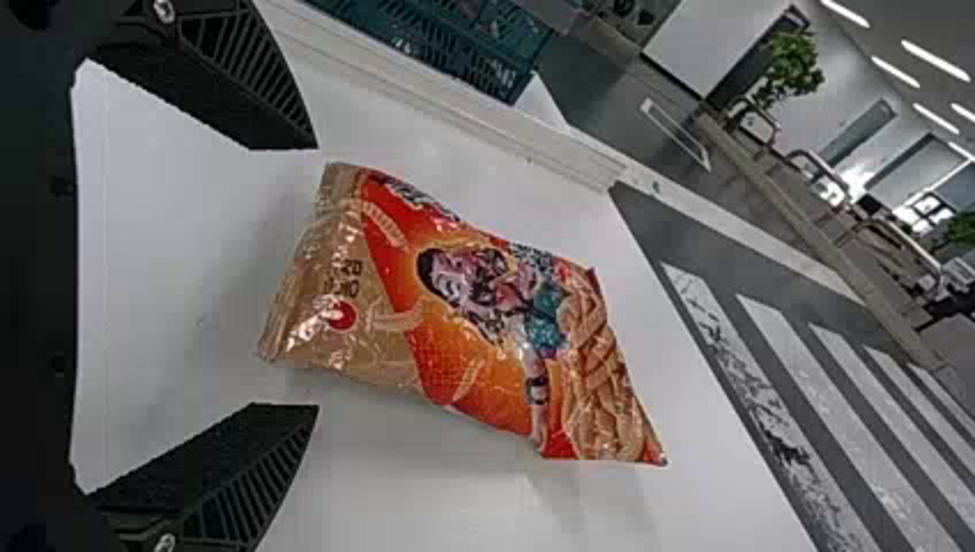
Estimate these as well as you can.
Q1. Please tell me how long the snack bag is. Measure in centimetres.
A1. 19.8

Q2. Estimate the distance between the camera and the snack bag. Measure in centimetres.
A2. 24.1

